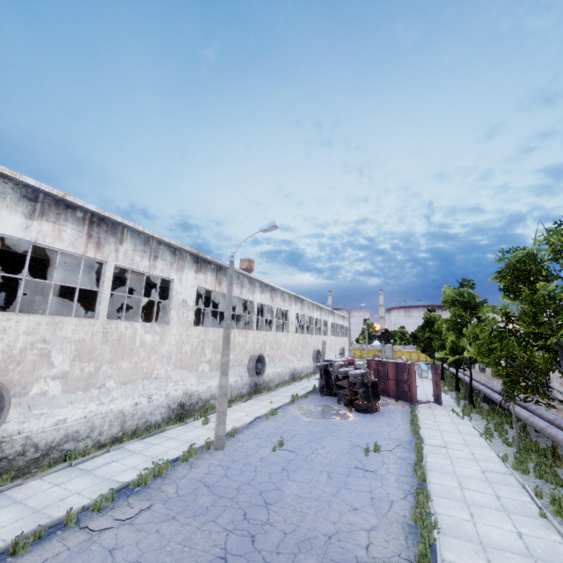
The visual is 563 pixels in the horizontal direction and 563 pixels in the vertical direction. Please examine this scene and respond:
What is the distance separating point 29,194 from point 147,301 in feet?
40.2

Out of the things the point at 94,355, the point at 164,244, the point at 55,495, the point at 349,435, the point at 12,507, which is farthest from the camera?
the point at 164,244

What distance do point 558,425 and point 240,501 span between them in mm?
15873

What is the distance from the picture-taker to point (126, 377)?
13.3 meters

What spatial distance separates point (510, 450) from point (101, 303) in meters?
20.0

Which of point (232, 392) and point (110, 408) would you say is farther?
point (232, 392)

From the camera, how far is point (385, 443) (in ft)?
44.9

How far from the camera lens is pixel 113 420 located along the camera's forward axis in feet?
41.4

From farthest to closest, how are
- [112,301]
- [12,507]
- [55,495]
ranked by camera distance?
[112,301]
[55,495]
[12,507]

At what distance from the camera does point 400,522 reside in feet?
25.5

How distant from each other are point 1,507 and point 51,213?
9.44 m

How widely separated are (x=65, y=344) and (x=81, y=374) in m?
1.44

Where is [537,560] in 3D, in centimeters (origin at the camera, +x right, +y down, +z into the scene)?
(595, 648, 654)

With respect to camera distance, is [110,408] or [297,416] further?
[297,416]

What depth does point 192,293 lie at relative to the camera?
17.8 meters

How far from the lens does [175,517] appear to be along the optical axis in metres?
7.66

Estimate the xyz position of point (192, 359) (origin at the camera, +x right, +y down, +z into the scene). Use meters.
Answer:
(-5.54, 4.83, 17.45)

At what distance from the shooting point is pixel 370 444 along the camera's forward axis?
531 inches

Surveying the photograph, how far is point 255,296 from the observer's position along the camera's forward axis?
2530 cm

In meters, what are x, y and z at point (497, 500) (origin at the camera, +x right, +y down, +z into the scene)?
(6.93, 7.01, 9.03)

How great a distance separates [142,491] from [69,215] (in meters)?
10.5

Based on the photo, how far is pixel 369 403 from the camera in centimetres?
1919

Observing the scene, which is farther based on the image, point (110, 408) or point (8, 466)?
point (110, 408)
